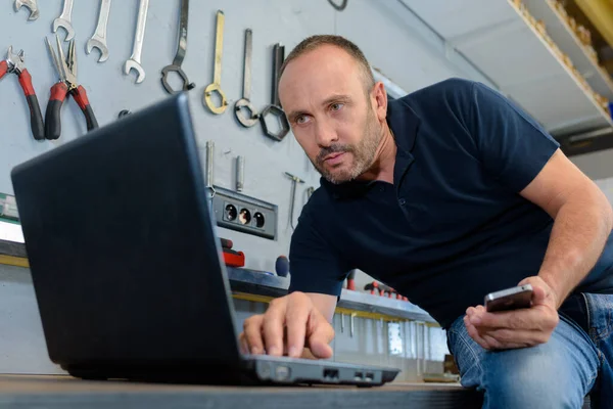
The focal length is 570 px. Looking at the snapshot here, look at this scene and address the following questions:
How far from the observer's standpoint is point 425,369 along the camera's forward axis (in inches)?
84.6

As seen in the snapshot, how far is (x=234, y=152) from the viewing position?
1596 millimetres

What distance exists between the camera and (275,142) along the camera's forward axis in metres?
1.75

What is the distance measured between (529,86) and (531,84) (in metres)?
0.03

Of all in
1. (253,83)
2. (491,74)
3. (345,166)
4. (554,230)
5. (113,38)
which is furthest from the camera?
(491,74)

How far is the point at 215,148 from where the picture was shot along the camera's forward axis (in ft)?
5.05

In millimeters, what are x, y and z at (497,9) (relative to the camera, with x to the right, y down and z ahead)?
(779, -796, 2318)

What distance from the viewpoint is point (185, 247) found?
41 centimetres

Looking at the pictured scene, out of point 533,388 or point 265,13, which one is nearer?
point 533,388

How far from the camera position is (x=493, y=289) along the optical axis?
36.4 inches

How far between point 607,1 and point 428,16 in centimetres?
131

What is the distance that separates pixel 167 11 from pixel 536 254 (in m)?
1.12

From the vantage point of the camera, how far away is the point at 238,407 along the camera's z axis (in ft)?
1.18

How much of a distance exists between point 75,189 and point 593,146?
3.51 m

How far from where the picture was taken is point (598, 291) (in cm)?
93

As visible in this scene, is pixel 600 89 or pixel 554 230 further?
pixel 600 89

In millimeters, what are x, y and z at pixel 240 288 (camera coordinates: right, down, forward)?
(-155, 198, 1332)

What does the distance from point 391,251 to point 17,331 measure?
72cm

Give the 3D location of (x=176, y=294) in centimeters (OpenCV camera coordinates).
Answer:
(-10, 7, 42)

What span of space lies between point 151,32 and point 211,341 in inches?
48.0

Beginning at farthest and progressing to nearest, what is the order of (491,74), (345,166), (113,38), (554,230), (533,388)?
(491,74), (113,38), (345,166), (554,230), (533,388)

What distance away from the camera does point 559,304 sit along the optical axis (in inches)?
29.4

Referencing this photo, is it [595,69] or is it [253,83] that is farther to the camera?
[595,69]
